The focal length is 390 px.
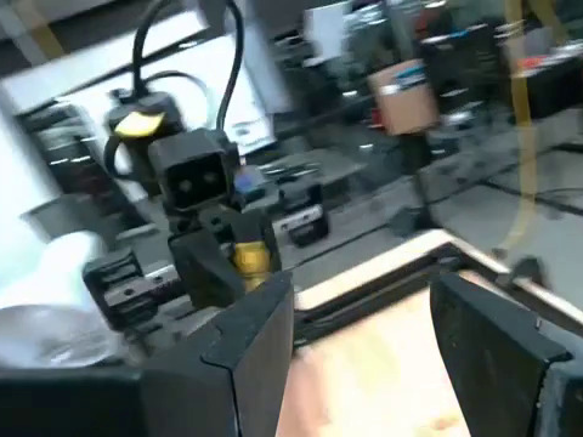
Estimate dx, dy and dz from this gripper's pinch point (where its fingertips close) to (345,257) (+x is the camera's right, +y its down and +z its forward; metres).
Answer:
(0.359, 0.255, 2.600)

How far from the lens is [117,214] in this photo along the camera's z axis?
338.8 centimetres

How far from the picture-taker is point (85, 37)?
2966 millimetres

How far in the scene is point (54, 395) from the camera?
0.120 feet

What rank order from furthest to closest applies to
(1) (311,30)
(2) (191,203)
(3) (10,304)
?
(1) (311,30) > (3) (10,304) > (2) (191,203)

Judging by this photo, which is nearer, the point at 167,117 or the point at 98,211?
the point at 167,117

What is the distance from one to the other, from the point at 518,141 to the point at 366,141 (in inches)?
51.51

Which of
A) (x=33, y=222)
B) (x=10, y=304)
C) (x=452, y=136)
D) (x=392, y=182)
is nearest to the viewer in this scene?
(x=10, y=304)

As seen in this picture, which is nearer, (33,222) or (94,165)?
(33,222)

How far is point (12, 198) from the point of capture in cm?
298.0

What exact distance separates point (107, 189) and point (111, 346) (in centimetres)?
313.8

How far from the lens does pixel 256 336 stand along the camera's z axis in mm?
69

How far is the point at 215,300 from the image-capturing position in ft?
0.929

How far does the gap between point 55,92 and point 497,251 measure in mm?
3244

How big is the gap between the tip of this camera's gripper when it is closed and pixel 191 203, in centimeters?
21.9

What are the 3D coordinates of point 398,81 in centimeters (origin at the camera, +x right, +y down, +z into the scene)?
(58.6, -74.3, 208.6)

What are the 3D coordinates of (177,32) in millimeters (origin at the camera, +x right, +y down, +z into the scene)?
(-846, -1404, 3039)

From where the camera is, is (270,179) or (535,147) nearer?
(270,179)

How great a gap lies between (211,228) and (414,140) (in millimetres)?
2364

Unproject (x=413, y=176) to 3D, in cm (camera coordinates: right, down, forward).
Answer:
(81.9, -28.0, 256.4)

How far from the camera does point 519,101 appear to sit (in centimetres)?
218.4

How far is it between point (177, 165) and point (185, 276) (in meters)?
0.077

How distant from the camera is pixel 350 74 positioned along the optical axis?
335.1 centimetres

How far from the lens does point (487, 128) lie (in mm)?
3116

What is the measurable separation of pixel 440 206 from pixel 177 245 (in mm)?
2858

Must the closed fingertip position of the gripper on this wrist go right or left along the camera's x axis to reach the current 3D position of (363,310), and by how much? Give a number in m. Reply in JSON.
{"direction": "right", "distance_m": 0.102}

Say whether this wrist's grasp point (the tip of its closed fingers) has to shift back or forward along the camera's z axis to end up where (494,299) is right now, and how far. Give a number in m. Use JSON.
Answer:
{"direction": "back", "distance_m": 0.027}
